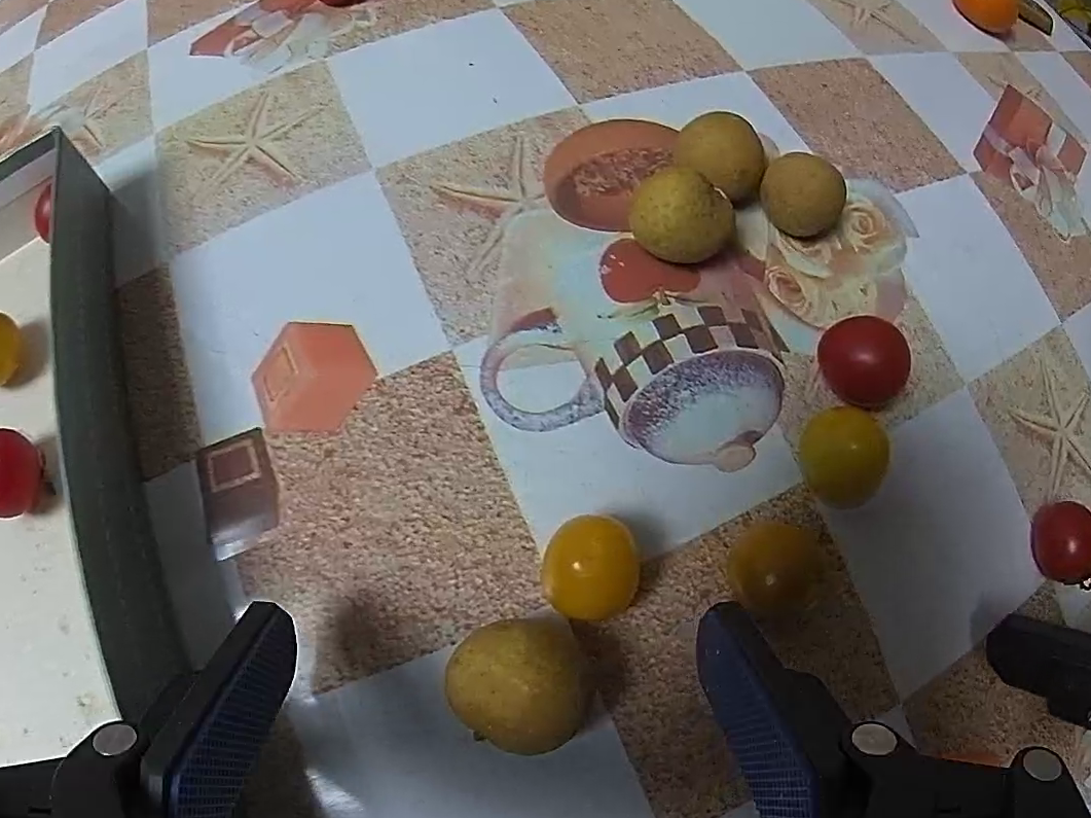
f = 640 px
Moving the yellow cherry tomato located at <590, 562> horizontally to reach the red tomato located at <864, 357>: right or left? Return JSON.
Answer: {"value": "right"}
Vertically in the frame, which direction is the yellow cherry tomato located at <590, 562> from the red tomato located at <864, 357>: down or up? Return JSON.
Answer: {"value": "down"}
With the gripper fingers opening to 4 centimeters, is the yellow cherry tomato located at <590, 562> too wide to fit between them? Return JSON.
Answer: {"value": false}
